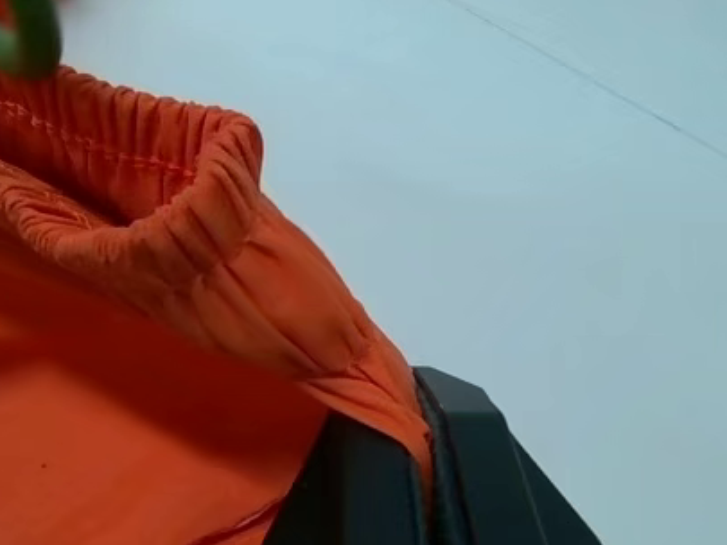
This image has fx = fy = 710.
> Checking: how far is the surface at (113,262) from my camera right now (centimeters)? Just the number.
7.2
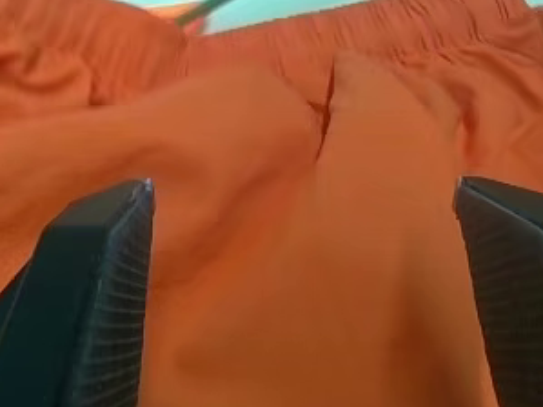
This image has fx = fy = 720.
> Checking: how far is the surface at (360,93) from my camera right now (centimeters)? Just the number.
16.9
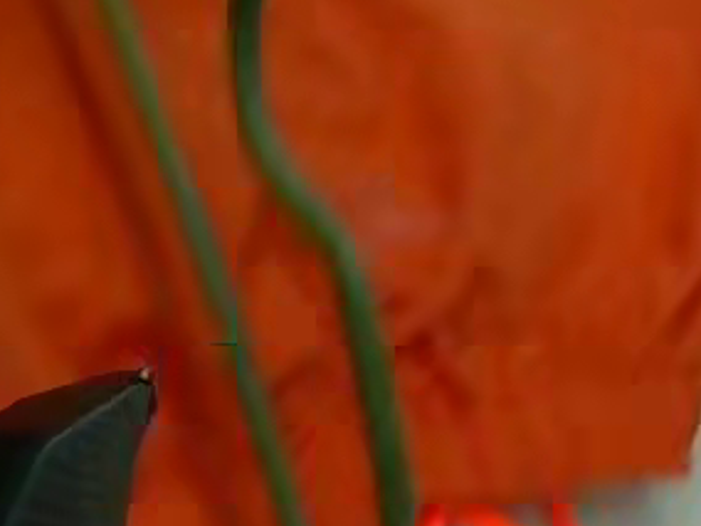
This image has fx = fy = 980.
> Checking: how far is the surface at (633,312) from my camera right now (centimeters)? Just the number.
24.5
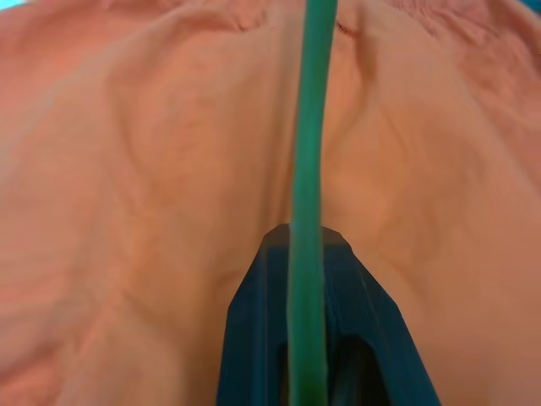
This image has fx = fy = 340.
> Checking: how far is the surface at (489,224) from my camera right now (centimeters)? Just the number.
11.5
